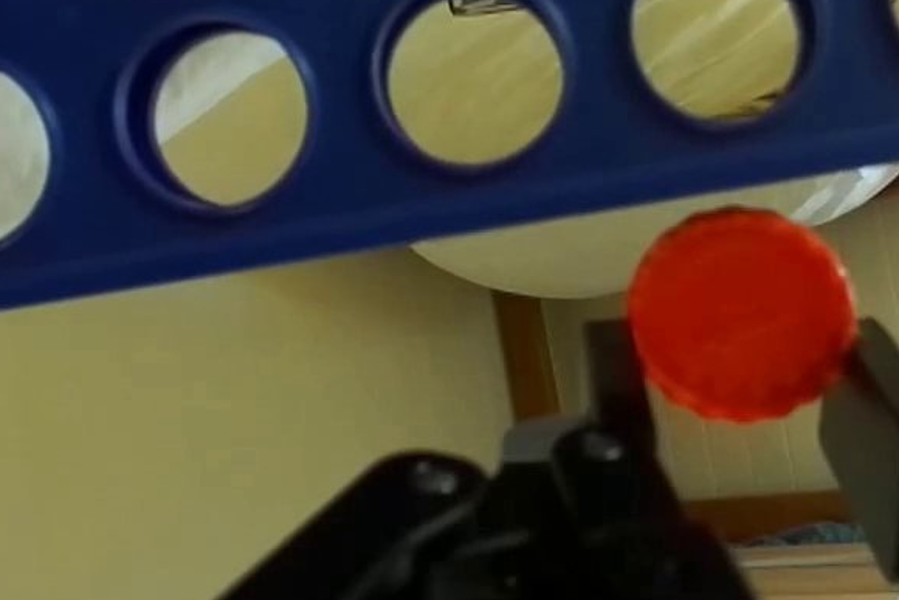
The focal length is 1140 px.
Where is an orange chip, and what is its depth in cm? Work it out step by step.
Pixel: (738, 303)
Opposite edges: (638, 347), (846, 282)
Apparent size = √((846 − 638)² + (347 − 282)²) = 218 px
Real size ≈ 2.9 cm
Distance = focal length × real size / apparent size = 1140 × 2.9 / 218 = 15.2 cm
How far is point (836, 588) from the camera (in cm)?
146.7
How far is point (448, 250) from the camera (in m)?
1.657
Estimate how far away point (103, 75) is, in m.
0.155
